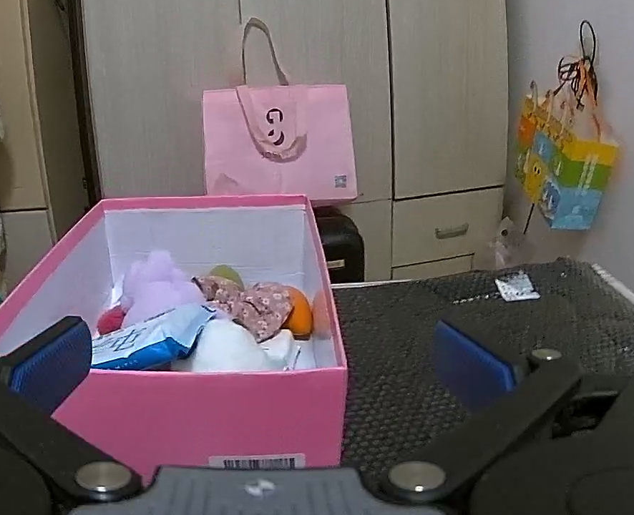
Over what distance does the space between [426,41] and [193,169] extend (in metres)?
0.641

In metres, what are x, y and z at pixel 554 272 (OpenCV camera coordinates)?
(0.274, 0.023, 0.576)

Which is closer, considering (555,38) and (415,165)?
(555,38)

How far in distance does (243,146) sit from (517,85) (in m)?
0.750

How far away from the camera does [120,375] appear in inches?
9.28

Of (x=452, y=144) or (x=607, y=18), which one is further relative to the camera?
(x=452, y=144)

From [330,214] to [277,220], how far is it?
0.673 meters

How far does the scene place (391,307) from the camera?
1.731 ft

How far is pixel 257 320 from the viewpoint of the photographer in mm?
432

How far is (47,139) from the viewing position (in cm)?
120.9

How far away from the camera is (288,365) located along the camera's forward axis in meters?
0.418

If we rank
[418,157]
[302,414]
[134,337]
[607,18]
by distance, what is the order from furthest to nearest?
[418,157], [607,18], [134,337], [302,414]

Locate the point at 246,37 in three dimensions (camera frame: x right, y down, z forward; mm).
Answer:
(-150, -484, 1104)

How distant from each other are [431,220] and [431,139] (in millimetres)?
216

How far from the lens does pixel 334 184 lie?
111.3 cm

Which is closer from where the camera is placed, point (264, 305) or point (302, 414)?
point (302, 414)

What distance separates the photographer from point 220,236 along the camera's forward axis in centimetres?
51.0

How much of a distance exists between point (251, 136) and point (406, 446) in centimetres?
85.7

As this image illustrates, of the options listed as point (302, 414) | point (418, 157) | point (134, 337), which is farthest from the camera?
point (418, 157)

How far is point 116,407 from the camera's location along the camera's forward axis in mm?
241

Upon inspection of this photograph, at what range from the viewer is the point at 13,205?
1.213 m

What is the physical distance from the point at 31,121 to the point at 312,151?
2.278 feet

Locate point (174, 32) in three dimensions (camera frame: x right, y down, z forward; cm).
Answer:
(-30.5, -48.7, 106.1)
